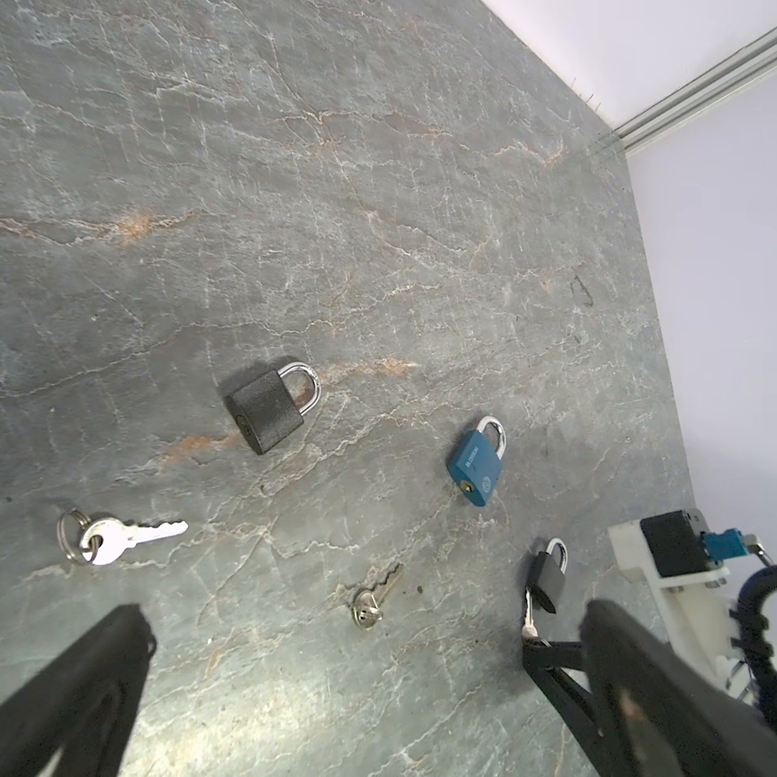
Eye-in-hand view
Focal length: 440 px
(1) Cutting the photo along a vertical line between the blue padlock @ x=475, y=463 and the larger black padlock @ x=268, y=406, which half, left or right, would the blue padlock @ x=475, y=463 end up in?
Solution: Right.
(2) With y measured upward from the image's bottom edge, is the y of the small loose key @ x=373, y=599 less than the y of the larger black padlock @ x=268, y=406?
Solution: Yes.
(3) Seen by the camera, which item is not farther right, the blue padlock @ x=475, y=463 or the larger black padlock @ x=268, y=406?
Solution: The larger black padlock.
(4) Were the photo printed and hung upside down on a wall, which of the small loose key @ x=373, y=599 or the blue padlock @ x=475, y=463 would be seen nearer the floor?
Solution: The blue padlock.
